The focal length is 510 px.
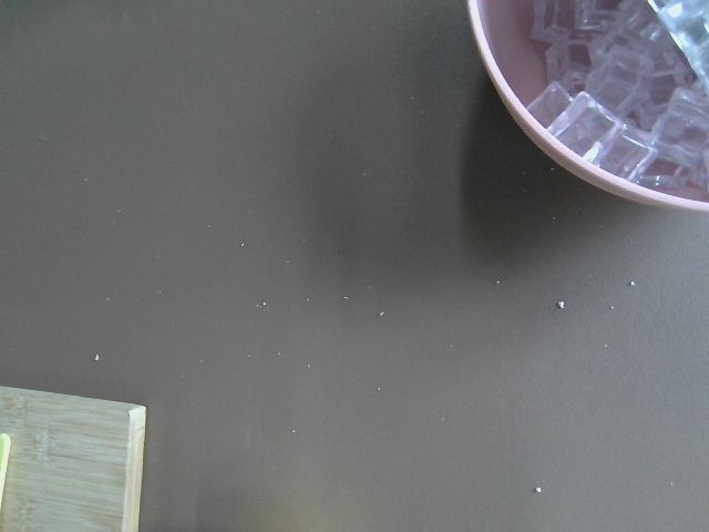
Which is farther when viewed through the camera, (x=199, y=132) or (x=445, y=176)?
(x=199, y=132)

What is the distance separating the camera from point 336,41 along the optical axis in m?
0.319

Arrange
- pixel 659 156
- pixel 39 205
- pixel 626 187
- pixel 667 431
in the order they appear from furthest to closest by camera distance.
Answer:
pixel 39 205 → pixel 667 431 → pixel 659 156 → pixel 626 187

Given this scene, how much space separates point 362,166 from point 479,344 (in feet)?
0.410

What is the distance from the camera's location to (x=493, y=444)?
0.284 metres

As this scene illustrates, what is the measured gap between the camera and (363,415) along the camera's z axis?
0.301m

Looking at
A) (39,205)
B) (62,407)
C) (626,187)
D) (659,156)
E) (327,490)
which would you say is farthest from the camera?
(39,205)

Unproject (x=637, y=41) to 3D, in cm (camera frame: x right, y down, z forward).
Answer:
(12.3, -9.7, 22.3)

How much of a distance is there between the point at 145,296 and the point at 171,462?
108mm

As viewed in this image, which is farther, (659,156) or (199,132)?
(199,132)

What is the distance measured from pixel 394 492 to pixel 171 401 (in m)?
0.151

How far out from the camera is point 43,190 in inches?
14.16

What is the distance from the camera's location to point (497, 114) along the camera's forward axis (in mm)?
295

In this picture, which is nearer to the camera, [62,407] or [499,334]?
[499,334]

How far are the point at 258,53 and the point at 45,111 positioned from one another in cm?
16.4

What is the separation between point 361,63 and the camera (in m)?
0.314

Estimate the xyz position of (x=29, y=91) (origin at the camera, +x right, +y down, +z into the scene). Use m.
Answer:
(-0.235, -0.125, 0.368)

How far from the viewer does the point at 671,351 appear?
26.8 centimetres

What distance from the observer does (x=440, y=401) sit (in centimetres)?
29.2

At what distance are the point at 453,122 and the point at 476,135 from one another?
0.016 metres

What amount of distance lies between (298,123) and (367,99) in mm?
45

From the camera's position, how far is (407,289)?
30.0cm

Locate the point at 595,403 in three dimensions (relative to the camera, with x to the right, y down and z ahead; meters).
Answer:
(0.128, 0.075, 0.274)
